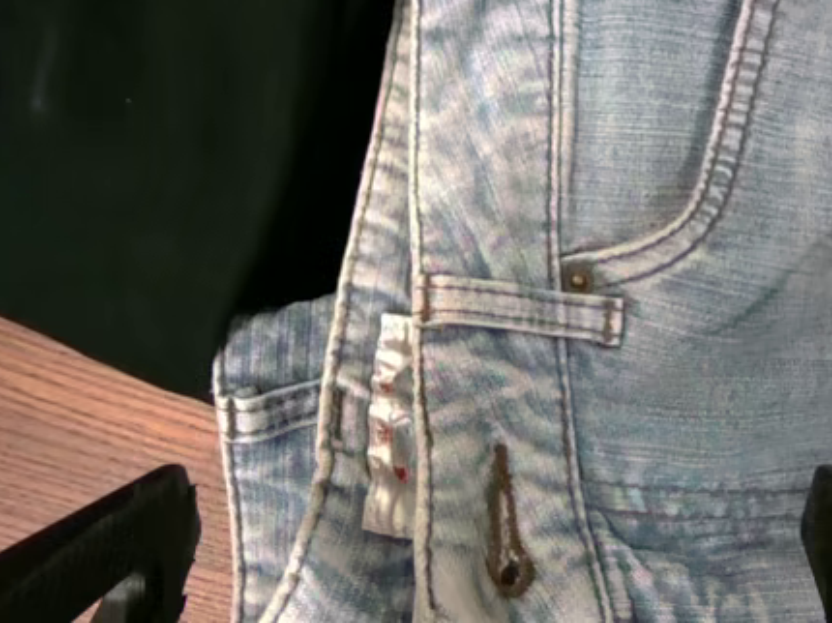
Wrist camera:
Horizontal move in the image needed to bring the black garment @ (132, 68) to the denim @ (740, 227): right.
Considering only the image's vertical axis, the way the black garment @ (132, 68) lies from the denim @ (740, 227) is up.
